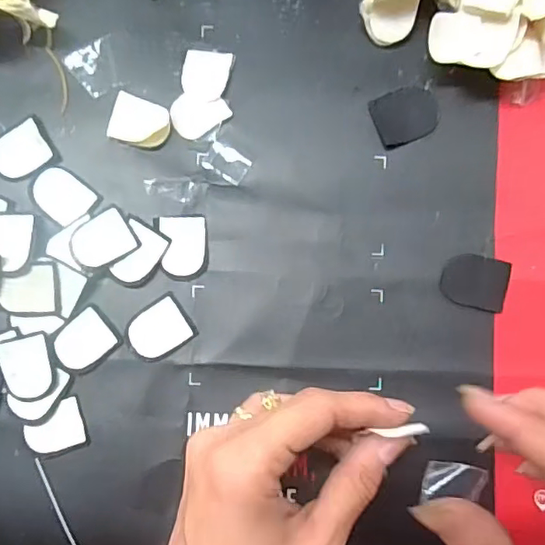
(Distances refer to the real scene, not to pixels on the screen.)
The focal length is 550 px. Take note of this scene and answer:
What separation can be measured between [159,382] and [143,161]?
0.117m

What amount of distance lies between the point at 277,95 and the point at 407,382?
0.168 m

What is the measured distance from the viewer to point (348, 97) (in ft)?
1.004

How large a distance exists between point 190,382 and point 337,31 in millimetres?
203

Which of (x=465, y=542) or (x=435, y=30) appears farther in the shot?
(x=435, y=30)

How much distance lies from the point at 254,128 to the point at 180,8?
77mm

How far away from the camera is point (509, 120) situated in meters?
0.302

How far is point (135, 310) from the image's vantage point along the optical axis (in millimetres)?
292

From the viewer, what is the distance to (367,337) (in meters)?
0.292

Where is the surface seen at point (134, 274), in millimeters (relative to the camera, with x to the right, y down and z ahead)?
(-73, 1, 293)

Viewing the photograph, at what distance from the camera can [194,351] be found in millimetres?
291

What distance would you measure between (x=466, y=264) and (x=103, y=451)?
0.215m

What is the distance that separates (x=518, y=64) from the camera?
287 millimetres

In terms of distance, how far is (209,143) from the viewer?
30.4 cm

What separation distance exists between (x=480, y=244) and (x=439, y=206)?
0.030 meters

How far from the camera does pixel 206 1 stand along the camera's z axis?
1.036 ft

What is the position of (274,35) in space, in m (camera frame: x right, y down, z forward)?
(0.001, -0.126, 0.312)

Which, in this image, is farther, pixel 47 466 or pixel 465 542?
pixel 47 466

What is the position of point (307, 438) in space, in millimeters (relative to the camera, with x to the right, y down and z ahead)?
(13, 61, 199)

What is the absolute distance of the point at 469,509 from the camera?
0.629ft

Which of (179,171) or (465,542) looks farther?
(179,171)
